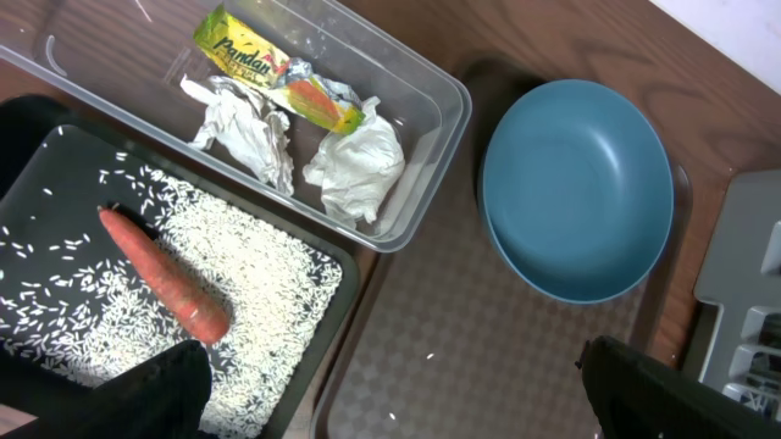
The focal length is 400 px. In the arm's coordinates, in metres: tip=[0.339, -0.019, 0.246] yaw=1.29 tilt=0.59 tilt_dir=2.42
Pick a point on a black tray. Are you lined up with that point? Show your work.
Black tray: pixel (348, 262)
Spot straight below the gripper: (311, 279)
Offset right in the image ≈ 0.031 m
Offset up in the image ≈ 0.014 m
Image right, in the arm's axes = (cos(yaw), sin(yaw)) = (cos(1.29), sin(1.29)) = (0.277, 0.961)
Image up, in the arm's axes = (-sin(yaw), cos(yaw)) = (-0.961, 0.277)
Move = offset right × image right + offset up × image up = 0.031 × (0.277, 0.961) + 0.014 × (-0.961, 0.277) = (-0.005, 0.034) m
Target = tip + move = (0.339, -0.019) + (-0.005, 0.034) = (0.334, 0.015) m
Length of the move = √((-0.005)² + 0.034²) = 0.034 m
Lined up (within 0.02 m)? 0.034 ≥ 0.02, so no
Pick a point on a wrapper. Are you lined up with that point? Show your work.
Wrapper: pixel (275, 73)
Spot straight below the gripper: (311, 279)
Offset right in the image ≈ -0.034 m
Offset up in the image ≈ 0.165 m
Image right, in the arm's axes = (cos(yaw), sin(yaw)) = (cos(1.29), sin(1.29)) = (0.277, 0.961)
Image up, in the arm's axes = (-sin(yaw), cos(yaw)) = (-0.961, 0.277)
Move = offset right × image right + offset up × image up = -0.034 × (0.277, 0.961) + 0.165 × (-0.961, 0.277) = (-0.168, 0.013) m
Target = tip + move = (0.339, -0.019) + (-0.168, 0.013) = (0.171, -0.006) m
Length of the move = √((-0.168)² + 0.013²) = 0.169 m
Lined up (within 0.02 m)? 0.169 ≥ 0.02, so no
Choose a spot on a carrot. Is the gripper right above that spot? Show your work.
Carrot: pixel (165, 274)
Spot straight below the gripper: (311, 279)
Offset right in the image ≈ -0.108 m
Offset up in the image ≈ 0.006 m
Image right, in the arm's axes = (cos(yaw), sin(yaw)) = (cos(1.29), sin(1.29)) = (0.277, 0.961)
Image up, in the arm's axes = (-sin(yaw), cos(yaw)) = (-0.961, 0.277)
Move = offset right × image right + offset up × image up = -0.108 × (0.277, 0.961) + 0.006 × (-0.961, 0.277) = (-0.036, -0.102) m
Target = tip + move = (0.339, -0.019) + (-0.036, -0.102) = (0.303, -0.121) m
Length of the move = √((-0.036)² + (-0.102)²) = 0.108 m
Lined up (within 0.02 m)? 0.108 ≥ 0.02, so no
